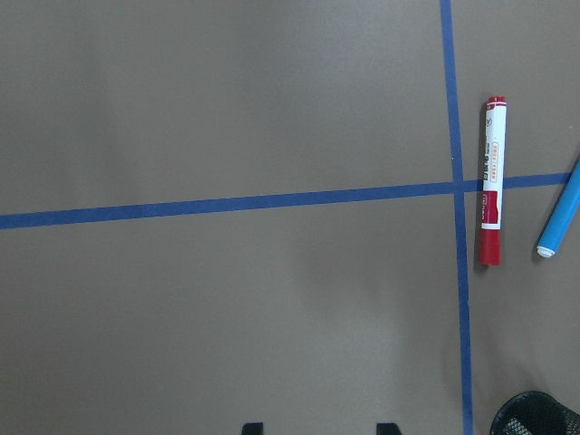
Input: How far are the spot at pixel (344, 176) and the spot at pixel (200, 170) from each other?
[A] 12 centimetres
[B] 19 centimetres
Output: [A] 12 centimetres
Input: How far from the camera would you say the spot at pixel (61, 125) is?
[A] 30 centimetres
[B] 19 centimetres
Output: [A] 30 centimetres
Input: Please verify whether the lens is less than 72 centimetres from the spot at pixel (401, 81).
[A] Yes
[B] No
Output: [A] Yes
